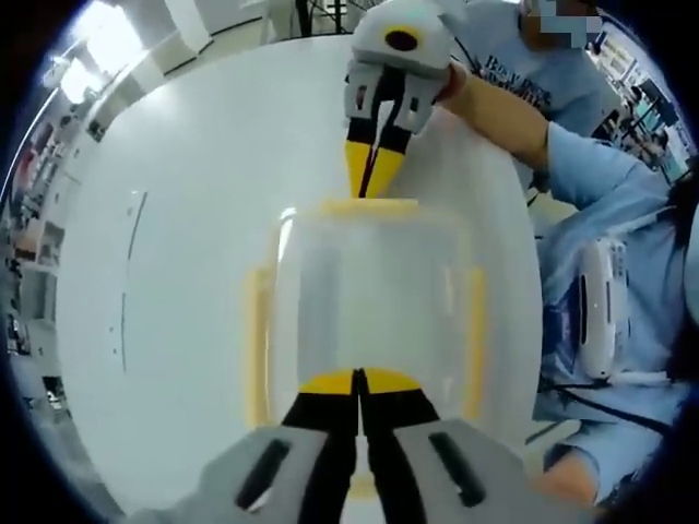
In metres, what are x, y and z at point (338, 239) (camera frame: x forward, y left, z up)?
(0.225, 0.017, 0.021)

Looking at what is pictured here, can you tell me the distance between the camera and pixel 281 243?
22.5 centimetres

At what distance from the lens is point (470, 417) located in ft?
0.58

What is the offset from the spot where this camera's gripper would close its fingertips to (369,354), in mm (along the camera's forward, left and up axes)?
(74, -16, -35)

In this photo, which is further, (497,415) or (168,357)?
(168,357)

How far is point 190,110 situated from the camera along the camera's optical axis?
299 millimetres

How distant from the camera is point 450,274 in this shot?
215 mm

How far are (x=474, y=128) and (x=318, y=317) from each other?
1.053 ft

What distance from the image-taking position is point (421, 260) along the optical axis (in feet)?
0.72

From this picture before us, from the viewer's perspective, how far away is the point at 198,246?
0.747 feet

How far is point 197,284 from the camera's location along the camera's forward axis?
21.7cm

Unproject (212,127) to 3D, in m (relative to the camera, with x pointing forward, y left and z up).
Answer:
(0.277, 0.236, 0.220)

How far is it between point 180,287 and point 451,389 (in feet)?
1.05

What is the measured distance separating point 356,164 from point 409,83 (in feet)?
0.30

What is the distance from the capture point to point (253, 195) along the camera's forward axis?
0.788ft

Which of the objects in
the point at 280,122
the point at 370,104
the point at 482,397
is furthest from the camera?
the point at 280,122

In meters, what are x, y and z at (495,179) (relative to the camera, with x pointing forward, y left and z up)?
(0.241, -0.178, 0.104)

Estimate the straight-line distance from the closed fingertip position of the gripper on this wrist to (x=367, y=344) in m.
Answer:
0.08

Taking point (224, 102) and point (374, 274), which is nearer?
point (374, 274)

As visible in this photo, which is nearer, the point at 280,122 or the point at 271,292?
the point at 271,292

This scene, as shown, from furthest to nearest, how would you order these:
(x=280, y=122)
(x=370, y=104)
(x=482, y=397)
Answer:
(x=280, y=122), (x=482, y=397), (x=370, y=104)

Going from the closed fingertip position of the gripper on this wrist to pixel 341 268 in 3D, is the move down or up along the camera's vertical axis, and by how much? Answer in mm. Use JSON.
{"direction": "up", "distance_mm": 44}

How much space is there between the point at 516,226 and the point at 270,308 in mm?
290

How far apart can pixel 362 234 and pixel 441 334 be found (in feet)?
0.41

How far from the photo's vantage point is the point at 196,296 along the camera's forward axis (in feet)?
0.70

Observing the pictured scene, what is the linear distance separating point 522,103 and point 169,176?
0.54 metres

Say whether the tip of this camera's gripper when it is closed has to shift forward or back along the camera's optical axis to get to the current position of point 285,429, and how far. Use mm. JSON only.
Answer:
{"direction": "back", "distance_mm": 72}
